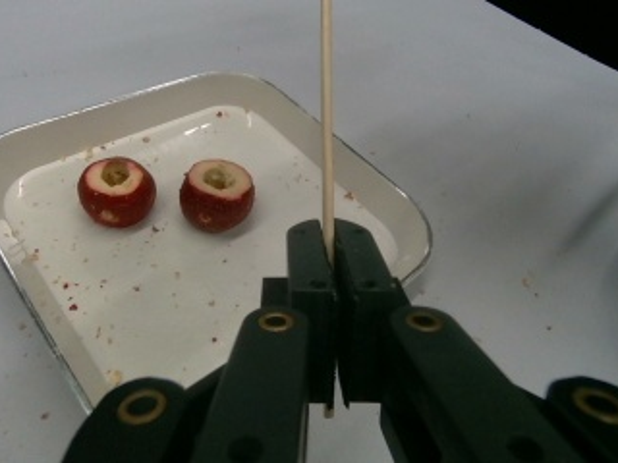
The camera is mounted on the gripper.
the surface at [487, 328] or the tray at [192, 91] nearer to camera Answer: the surface at [487, 328]
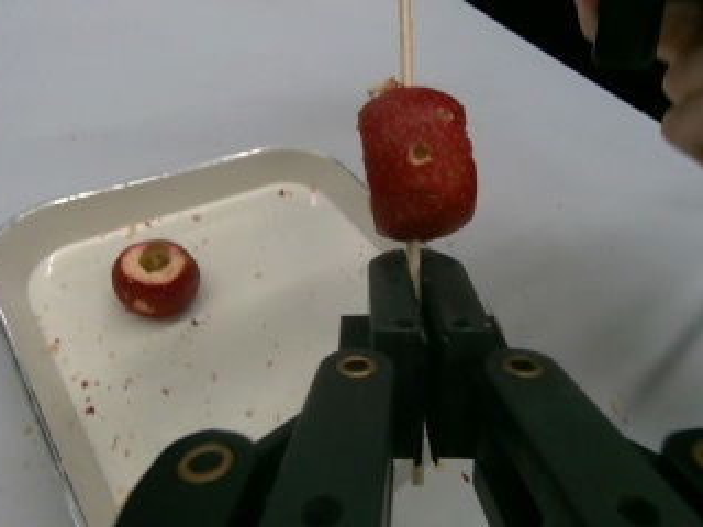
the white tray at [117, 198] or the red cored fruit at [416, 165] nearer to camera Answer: the red cored fruit
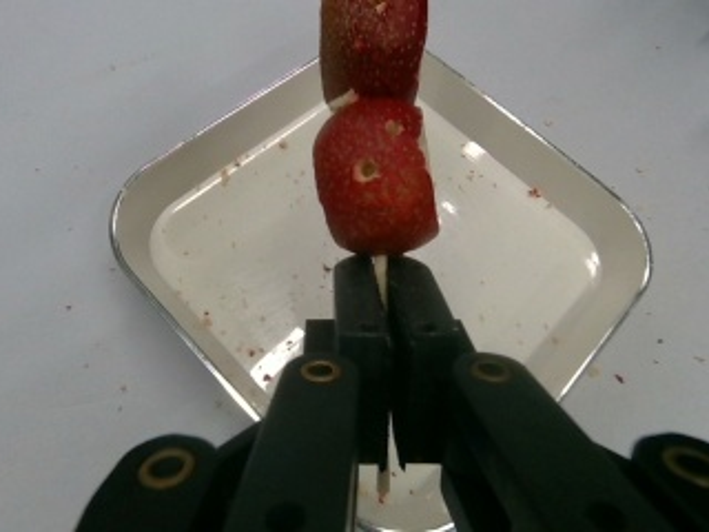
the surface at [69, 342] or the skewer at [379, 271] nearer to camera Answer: the skewer at [379, 271]
